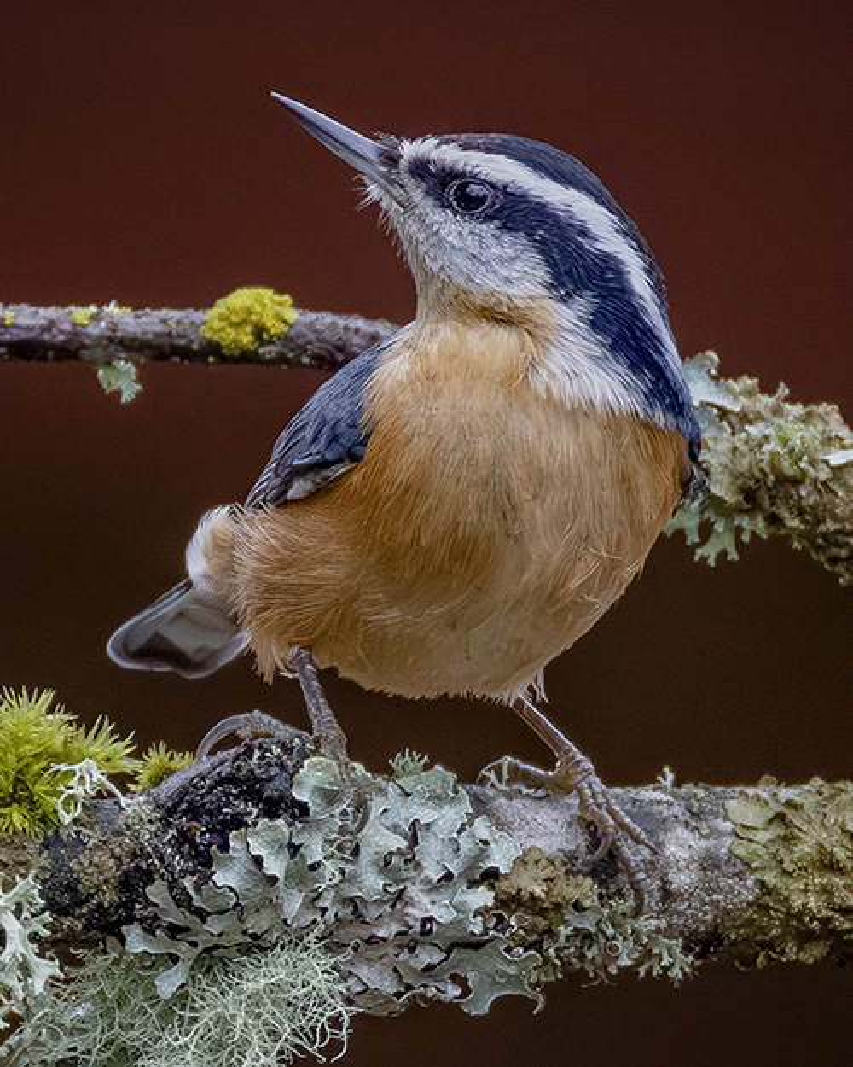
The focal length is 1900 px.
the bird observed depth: 8 inches
